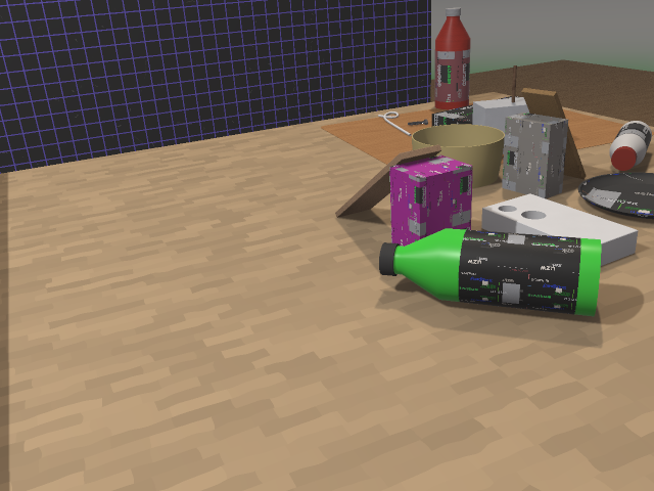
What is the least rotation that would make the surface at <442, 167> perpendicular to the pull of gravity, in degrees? Around 1°.
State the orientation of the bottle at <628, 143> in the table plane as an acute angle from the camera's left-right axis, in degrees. Around 60°.
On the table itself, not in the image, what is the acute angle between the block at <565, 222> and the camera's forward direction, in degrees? Around 28°.
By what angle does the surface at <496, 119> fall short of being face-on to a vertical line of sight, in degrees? Around 90°.
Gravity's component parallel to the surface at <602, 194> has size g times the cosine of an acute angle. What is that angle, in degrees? Around 90°.
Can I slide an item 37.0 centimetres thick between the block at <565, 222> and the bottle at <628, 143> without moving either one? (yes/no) No.
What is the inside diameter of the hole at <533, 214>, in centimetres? Around 2.6 centimetres.
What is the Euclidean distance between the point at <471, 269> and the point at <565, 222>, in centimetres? Around 18.5 centimetres.
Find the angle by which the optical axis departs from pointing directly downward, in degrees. Around 66°.
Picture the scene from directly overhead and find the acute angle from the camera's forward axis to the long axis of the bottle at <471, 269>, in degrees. Around 69°.
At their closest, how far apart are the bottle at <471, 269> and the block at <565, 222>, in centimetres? Around 4.4 centimetres.
